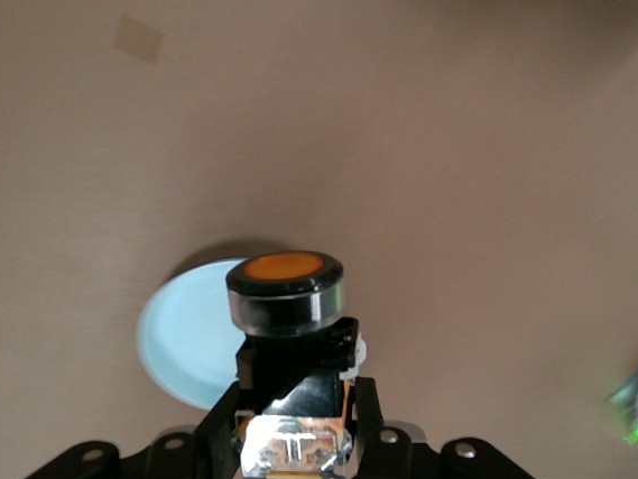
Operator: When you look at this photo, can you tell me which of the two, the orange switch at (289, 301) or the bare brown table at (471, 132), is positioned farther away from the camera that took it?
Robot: Farther: the bare brown table
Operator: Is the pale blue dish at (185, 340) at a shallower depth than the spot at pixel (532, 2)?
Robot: No.
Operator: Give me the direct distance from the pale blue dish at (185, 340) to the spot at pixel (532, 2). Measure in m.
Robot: Around 0.419m, point to point.
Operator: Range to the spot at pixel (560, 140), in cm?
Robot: Maybe 37.5cm.
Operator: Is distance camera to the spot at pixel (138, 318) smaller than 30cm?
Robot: No.
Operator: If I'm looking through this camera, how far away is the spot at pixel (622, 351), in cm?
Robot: Its depth is about 50.1cm.
